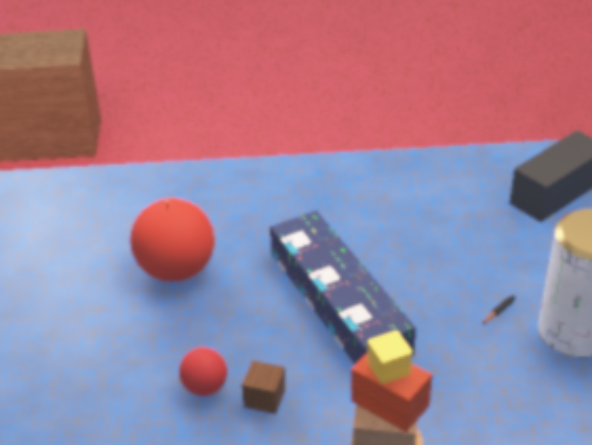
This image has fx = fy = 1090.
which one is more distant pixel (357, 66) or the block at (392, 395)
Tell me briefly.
Measured from the camera, the farther of pixel (357, 66) and the block at (392, 395) is pixel (357, 66).
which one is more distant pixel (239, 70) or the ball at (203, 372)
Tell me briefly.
Measured from the camera, the farther of pixel (239, 70) and the ball at (203, 372) is pixel (239, 70).
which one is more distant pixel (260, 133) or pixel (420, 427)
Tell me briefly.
Measured from the camera, the farther of pixel (260, 133) and pixel (420, 427) is pixel (260, 133).
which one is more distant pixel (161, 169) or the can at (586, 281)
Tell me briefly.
Measured from the camera, the farther of pixel (161, 169) and the can at (586, 281) is pixel (161, 169).
